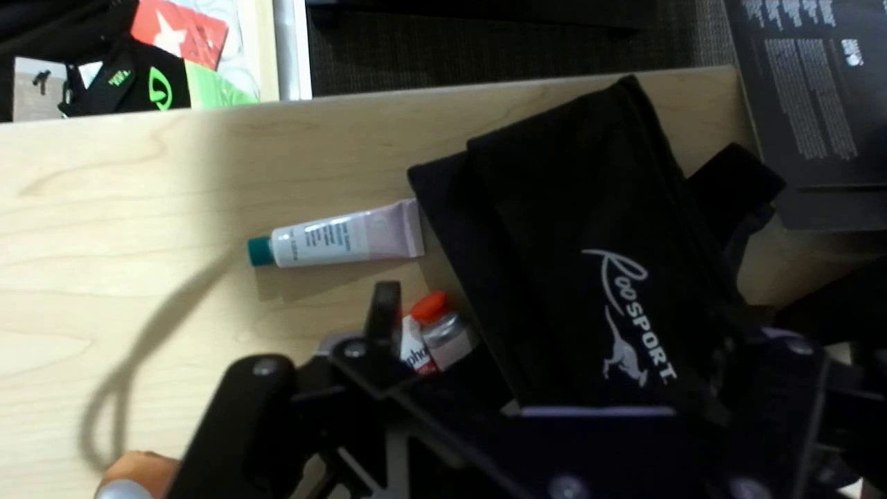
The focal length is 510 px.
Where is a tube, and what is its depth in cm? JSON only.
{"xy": [339, 236], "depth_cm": 20.3}
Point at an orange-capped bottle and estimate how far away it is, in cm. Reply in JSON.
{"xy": [446, 335], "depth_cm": 20.3}
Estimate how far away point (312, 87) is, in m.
0.95
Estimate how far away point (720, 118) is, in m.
0.23
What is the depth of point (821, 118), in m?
0.23
